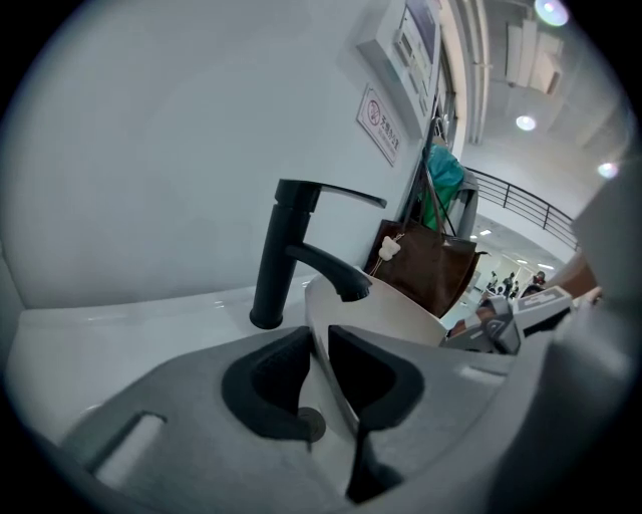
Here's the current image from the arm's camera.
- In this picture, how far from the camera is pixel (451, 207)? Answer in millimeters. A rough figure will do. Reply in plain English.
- About 564 millimetres from the camera.
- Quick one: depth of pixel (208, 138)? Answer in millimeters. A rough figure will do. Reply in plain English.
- Depth: 127 millimetres.
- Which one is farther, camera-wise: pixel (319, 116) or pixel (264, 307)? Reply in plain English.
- It's pixel (319, 116).
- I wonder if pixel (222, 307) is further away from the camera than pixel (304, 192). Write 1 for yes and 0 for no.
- 1
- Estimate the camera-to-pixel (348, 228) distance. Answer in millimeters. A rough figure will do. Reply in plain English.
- About 409 millimetres.
